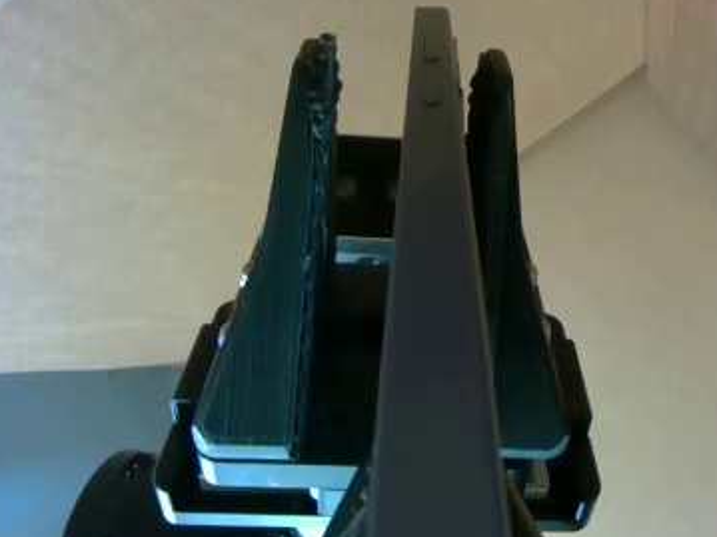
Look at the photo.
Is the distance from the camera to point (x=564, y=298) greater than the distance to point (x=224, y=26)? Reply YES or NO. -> YES
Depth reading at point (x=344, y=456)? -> 5.3 in
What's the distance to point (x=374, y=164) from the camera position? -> 8.7 in
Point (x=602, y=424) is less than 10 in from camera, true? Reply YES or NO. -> NO
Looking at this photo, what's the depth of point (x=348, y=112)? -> 23.8 in
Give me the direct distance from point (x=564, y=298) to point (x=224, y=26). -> 25.6 in
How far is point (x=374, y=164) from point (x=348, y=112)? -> 15.8 in
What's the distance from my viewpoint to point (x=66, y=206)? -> 21.9 in
